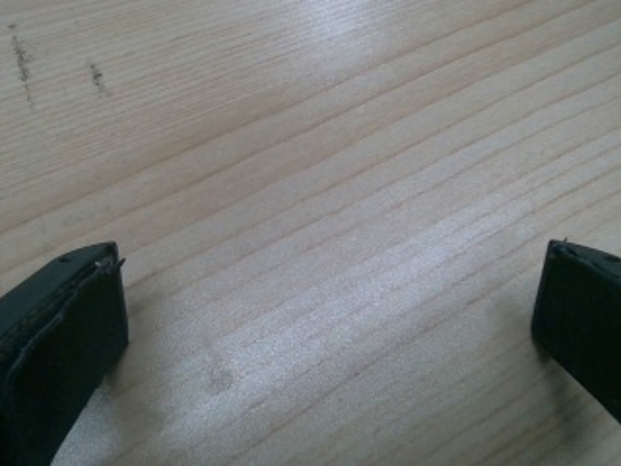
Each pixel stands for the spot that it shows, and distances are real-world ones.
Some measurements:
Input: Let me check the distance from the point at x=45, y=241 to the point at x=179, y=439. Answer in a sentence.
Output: The distance is about 2.5 inches.
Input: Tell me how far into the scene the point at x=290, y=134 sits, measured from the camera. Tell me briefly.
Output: Roughly 5.0 inches from the viewpoint.
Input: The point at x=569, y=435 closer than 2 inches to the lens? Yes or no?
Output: No.
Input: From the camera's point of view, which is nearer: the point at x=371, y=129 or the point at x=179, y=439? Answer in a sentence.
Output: The point at x=179, y=439 is nearer the lens.
